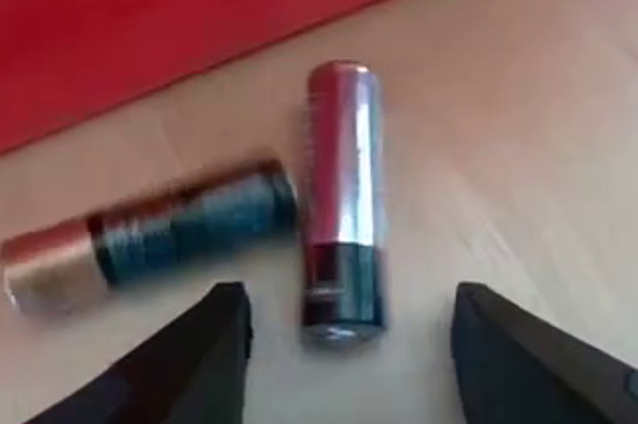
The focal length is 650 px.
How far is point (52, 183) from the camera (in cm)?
11.8
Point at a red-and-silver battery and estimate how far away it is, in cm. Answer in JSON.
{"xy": [339, 199], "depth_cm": 10.3}
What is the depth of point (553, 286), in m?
0.105
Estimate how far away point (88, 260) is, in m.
0.102
